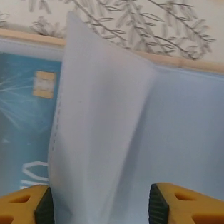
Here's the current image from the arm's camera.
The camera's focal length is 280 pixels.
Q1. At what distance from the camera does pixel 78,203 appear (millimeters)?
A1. Roughly 100 millimeters.

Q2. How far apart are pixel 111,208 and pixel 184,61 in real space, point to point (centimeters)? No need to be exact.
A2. Roughly 7 centimeters.

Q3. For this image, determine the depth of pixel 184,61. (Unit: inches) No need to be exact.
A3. Roughly 5 inches.

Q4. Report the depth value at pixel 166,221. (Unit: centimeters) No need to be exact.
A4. Roughly 8 centimeters.

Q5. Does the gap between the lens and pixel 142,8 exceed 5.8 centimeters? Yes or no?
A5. Yes.

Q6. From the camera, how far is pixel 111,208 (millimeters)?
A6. Roughly 127 millimeters.

